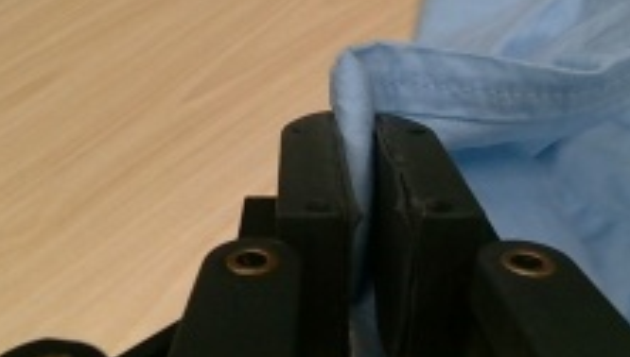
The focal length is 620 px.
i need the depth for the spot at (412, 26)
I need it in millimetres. Approximately 245 mm.
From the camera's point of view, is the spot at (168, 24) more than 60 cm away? No.
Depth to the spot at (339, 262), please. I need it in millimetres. Approximately 81 mm.
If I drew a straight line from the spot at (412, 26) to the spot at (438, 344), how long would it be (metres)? Approximately 0.18 m.
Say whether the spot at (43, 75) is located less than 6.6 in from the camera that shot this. No.
